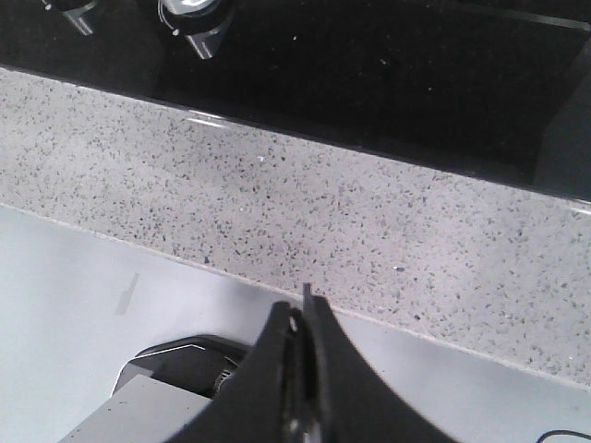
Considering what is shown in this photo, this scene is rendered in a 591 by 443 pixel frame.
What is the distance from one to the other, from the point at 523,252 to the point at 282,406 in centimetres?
19.2

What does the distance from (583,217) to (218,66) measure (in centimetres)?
21.2

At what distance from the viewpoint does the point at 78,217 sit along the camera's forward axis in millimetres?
268

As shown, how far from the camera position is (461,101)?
244 millimetres

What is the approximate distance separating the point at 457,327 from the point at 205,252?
135 mm

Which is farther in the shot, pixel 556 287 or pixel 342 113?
pixel 342 113

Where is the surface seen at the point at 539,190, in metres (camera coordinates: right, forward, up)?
(0.123, 0.229, 0.010)

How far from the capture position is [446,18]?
25.7 cm

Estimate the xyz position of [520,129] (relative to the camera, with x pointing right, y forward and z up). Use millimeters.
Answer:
(117, 235, 42)

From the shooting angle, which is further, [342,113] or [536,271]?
[342,113]

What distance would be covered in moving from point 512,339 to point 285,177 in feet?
0.454

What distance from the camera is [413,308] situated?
0.226 metres

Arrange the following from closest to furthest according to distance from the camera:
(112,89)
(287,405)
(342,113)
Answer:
(287,405)
(342,113)
(112,89)

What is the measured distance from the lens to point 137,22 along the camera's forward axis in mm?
291

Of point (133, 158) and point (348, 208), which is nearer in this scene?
point (348, 208)

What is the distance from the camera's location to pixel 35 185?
27.7 cm

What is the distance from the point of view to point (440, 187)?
0.238 m

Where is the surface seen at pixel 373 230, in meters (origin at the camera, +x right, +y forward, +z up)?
(0.043, 0.238, -0.010)

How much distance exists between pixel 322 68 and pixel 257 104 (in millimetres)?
43

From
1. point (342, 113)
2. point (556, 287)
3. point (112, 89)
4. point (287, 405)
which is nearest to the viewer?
point (287, 405)

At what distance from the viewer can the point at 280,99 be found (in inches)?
10.31

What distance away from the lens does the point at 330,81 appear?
0.259 m

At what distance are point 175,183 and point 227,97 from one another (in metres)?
0.059
